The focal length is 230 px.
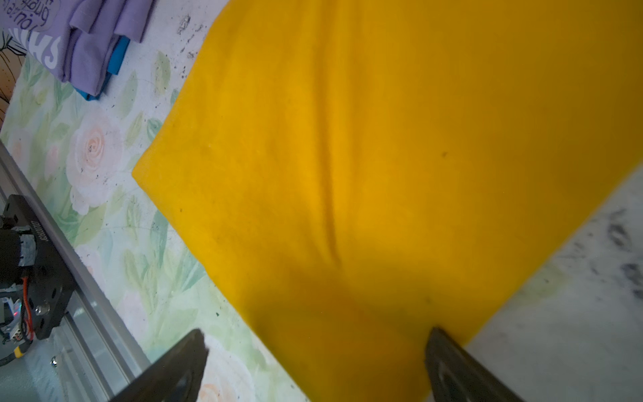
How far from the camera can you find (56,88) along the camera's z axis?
0.298m

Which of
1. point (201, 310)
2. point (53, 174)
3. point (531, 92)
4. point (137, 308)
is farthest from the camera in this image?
point (53, 174)

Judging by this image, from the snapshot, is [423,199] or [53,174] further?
[53,174]

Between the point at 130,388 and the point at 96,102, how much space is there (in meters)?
0.316

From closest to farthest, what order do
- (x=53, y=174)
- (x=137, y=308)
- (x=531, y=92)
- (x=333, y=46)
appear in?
(x=531, y=92)
(x=333, y=46)
(x=137, y=308)
(x=53, y=174)

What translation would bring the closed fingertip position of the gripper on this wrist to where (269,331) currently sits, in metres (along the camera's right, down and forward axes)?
(-0.022, 0.004, 0.016)

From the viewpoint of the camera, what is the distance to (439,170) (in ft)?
0.298

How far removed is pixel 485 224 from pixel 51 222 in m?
0.416

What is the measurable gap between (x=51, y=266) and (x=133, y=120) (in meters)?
0.174

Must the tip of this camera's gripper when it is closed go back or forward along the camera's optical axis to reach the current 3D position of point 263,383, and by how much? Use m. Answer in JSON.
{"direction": "forward", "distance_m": 0.044}

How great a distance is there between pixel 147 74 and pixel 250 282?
0.231 m

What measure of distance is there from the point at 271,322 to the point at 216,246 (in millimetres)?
49

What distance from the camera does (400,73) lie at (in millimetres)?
100

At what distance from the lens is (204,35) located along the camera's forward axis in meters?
0.192

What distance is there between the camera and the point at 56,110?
0.957ft

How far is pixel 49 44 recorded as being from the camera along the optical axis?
222mm

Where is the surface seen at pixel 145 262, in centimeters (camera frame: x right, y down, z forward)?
(-14.7, 4.1, 19.4)

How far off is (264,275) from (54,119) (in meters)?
0.389

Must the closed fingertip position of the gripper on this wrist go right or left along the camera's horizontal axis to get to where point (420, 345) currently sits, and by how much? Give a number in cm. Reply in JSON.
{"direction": "right", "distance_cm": 4.4}

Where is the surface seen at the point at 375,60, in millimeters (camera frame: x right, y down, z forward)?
(28, -67, 107)

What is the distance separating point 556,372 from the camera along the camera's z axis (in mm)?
89

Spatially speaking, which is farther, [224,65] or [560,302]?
[224,65]

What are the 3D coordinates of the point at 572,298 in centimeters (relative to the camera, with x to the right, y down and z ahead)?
(10.3, 3.2, 9.0)

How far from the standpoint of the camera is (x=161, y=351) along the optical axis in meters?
0.176

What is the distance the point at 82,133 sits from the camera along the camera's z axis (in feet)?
0.850

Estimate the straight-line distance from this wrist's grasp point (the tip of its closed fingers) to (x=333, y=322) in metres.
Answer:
0.013

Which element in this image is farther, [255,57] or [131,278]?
[131,278]
